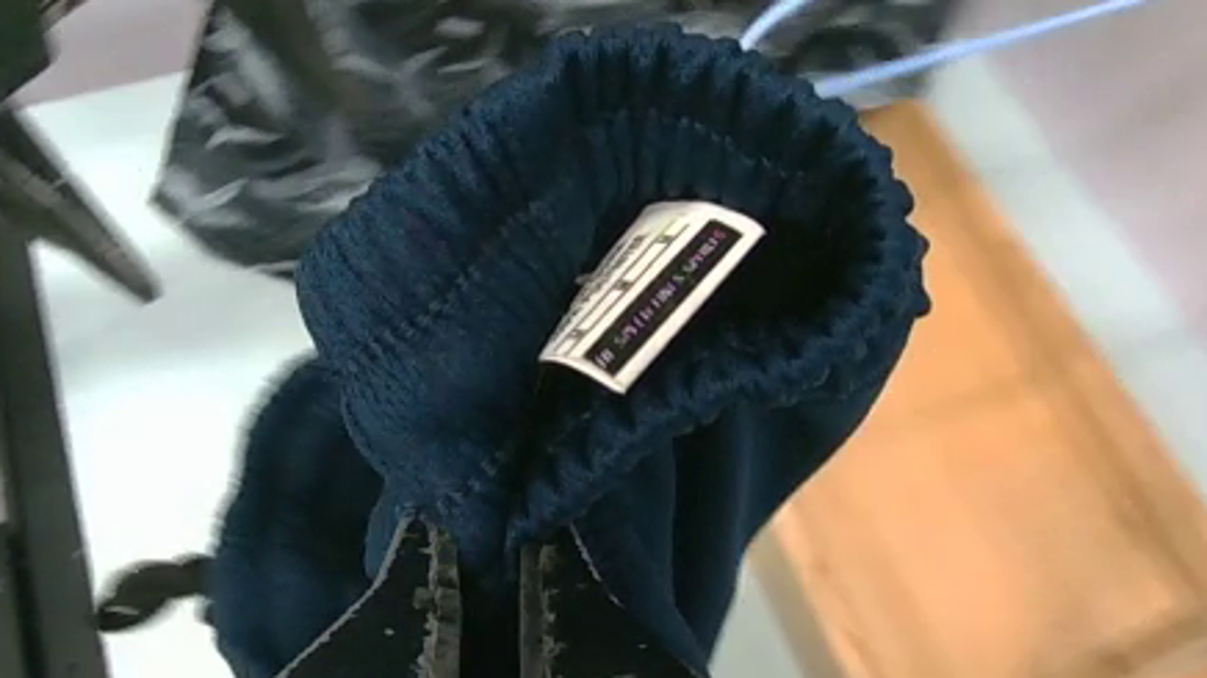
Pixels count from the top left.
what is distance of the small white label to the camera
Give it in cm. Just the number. 12.2
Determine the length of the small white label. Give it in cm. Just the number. 2.6
